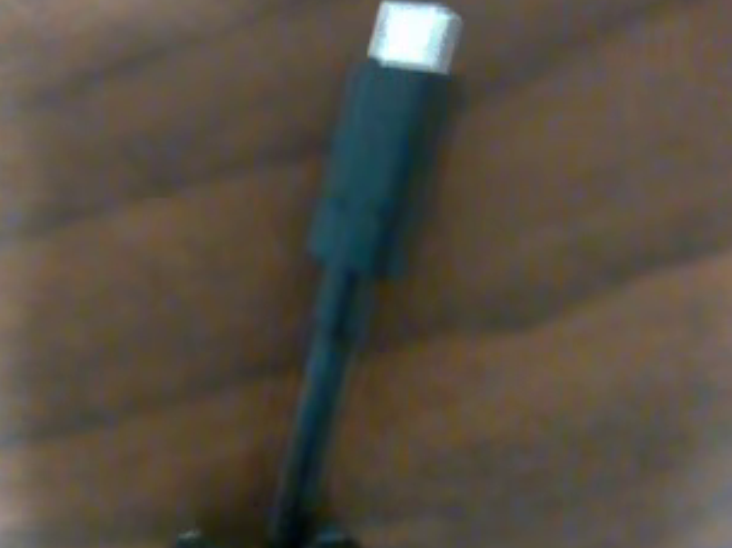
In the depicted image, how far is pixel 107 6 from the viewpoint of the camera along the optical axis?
8.8 cm

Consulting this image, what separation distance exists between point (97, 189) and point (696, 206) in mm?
67

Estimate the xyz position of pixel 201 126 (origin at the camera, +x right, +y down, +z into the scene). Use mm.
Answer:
(-19, -17, 89)

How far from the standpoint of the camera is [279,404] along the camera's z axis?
9.1cm

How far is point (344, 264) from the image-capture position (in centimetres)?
8.6

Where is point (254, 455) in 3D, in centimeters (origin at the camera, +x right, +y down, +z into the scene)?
(-1.3, 2.2, 9.1)

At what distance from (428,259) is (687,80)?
0.033m

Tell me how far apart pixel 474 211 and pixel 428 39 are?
1.9 centimetres

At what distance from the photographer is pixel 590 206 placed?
9.1 centimetres

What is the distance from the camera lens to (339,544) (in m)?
0.087

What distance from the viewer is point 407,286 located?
0.091 m

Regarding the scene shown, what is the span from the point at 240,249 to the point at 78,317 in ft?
0.069

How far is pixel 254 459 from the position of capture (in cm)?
9.1

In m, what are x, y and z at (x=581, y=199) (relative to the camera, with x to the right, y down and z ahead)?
(0.023, -0.008, 0.091)

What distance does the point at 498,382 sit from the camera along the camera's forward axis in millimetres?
92

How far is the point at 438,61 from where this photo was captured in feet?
0.291
